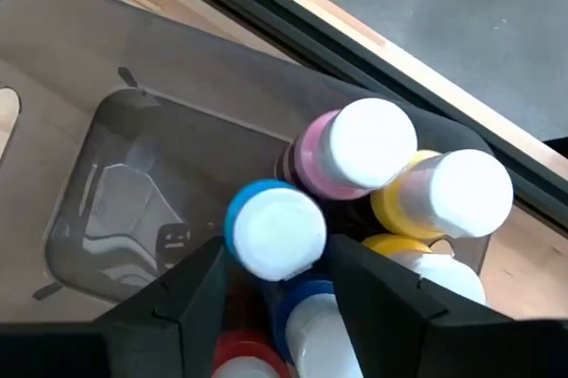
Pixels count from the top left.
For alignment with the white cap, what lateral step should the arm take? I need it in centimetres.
Just about 0.3 centimetres left.
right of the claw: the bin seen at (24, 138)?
no
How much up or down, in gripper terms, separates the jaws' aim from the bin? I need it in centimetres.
You need 1.4 centimetres up.
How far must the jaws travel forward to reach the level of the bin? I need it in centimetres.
10.0 centimetres ahead.
